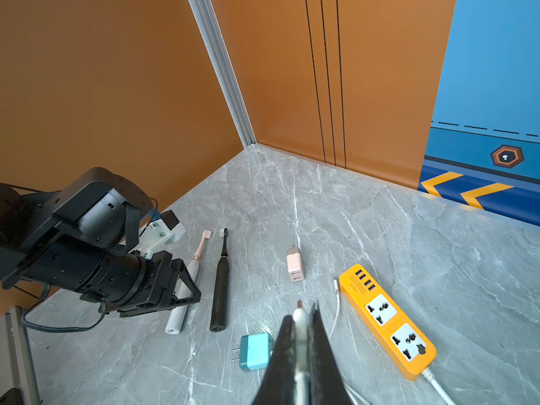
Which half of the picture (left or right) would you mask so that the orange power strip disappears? right
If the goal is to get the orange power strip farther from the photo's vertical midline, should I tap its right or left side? left
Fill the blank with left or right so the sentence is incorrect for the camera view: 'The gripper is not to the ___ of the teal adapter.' right
